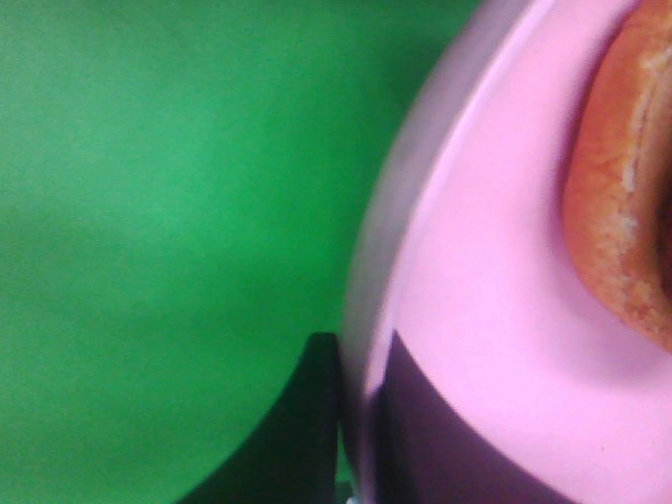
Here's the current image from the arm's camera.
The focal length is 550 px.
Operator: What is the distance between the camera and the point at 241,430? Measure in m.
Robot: 0.238 m
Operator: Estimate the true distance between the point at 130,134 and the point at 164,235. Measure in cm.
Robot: 3.6 cm
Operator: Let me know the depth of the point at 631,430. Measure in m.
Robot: 0.173 m
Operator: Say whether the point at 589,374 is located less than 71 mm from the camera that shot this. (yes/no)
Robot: no
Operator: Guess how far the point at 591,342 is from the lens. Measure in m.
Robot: 0.156 m
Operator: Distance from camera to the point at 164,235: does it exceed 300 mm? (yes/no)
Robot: no
